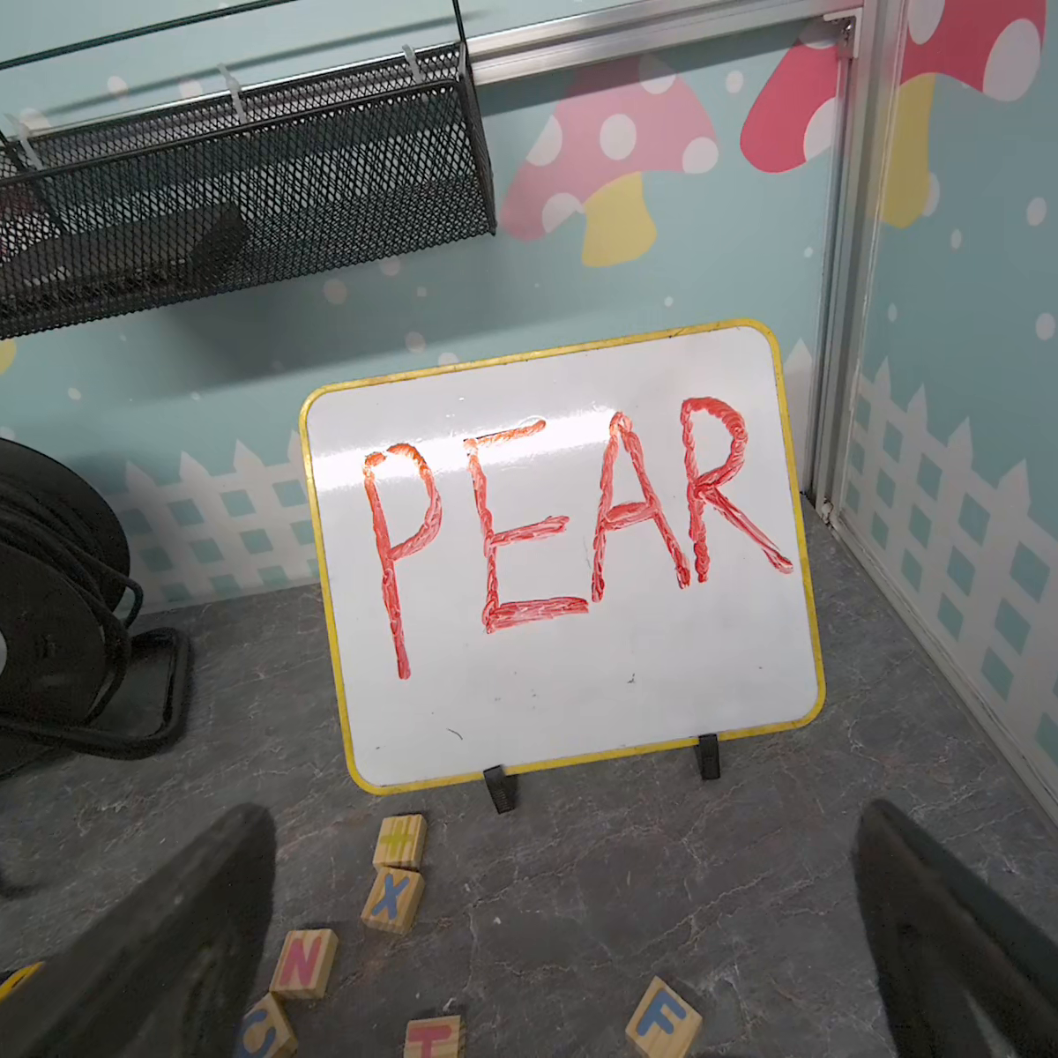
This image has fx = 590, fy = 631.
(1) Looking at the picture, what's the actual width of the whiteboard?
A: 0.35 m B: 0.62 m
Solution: A
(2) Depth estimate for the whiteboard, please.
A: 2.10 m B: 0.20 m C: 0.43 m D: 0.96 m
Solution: C
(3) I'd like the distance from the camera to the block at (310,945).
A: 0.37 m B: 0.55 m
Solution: A
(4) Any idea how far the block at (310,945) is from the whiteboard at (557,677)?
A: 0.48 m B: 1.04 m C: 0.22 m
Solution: C
